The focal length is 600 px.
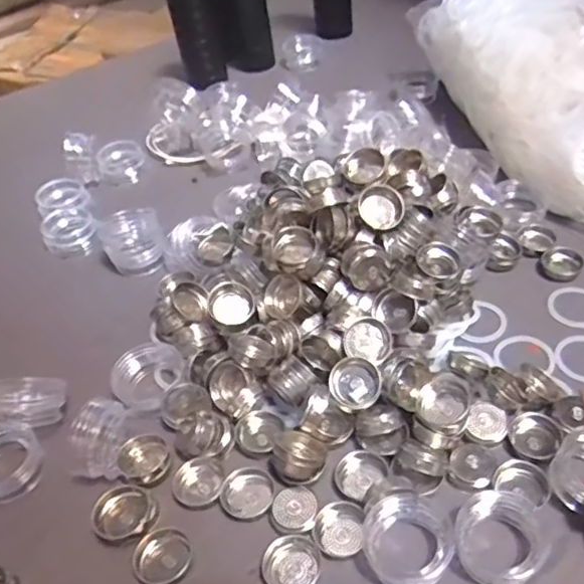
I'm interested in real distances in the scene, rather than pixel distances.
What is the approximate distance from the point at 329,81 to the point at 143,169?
0.41m

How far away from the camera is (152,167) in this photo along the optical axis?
2.989ft

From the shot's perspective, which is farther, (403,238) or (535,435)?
(403,238)

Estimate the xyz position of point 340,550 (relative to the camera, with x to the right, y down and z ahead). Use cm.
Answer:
(3.8, 20.5, 46.3)

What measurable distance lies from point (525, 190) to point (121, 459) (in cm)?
54.8

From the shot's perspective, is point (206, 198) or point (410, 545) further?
point (206, 198)

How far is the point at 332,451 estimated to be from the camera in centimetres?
53.1

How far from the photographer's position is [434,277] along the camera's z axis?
0.59m

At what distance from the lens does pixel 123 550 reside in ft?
1.62

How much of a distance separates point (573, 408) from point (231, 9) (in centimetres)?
83.0

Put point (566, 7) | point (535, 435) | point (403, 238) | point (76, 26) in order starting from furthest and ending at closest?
point (76, 26), point (566, 7), point (403, 238), point (535, 435)

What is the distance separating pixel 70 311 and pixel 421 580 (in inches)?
19.28

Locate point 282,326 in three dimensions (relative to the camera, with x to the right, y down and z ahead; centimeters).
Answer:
(-0.8, 3.4, 58.8)

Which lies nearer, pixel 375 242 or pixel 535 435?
pixel 535 435

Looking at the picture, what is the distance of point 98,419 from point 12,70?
76.48 inches

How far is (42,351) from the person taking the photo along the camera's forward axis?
2.228 feet

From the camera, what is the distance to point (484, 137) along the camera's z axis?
0.82 metres

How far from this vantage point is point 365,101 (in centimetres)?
87.3

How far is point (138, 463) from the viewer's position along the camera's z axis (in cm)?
53.5

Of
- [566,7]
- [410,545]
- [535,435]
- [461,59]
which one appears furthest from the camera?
[461,59]

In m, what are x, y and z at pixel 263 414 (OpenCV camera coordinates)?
(-0.026, 0.114, 0.555)

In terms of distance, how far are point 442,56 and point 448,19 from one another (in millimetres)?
48

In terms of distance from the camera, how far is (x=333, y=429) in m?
0.54
